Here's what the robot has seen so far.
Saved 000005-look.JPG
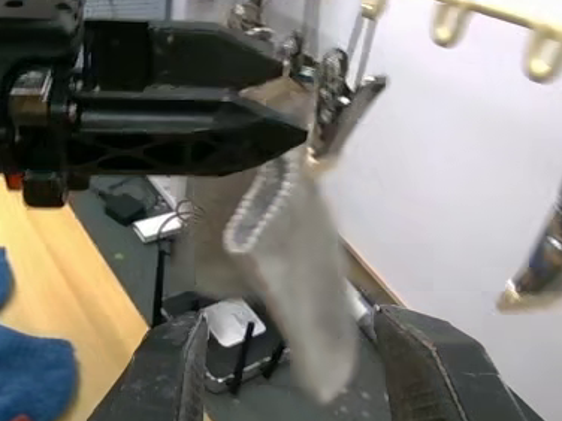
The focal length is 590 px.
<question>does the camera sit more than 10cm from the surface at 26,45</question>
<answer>yes</answer>
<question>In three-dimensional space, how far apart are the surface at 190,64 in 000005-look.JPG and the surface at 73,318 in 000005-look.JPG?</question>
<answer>~23.0cm</answer>
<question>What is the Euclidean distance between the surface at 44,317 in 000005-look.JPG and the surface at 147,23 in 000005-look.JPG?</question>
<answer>I get 24.6cm.</answer>
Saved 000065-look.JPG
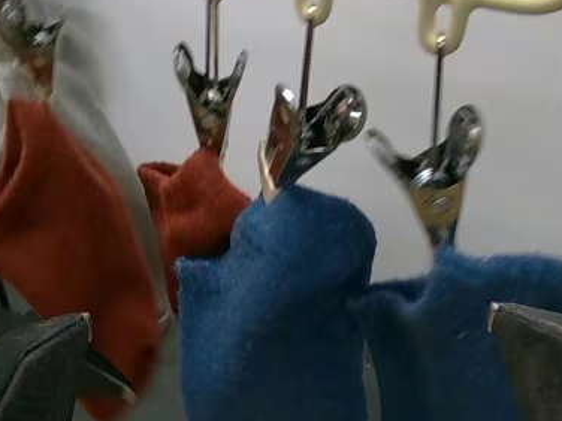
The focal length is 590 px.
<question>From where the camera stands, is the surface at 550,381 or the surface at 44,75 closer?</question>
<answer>The closer one is the surface at 550,381.</answer>
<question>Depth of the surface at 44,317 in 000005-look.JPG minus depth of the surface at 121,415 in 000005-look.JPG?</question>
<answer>by 31.0cm</answer>
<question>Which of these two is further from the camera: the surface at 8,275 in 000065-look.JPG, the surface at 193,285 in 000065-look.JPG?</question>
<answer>Probably the surface at 8,275 in 000065-look.JPG.</answer>
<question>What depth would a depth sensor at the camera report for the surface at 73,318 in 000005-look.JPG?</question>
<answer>About 38.2cm.</answer>
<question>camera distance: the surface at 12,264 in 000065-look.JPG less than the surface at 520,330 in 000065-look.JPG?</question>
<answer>no</answer>
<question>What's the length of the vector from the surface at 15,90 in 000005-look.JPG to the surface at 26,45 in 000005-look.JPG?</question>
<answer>I'd say 1.4cm.</answer>
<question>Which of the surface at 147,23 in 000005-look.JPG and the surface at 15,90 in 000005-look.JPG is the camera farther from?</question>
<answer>The surface at 147,23 in 000005-look.JPG is farther.</answer>
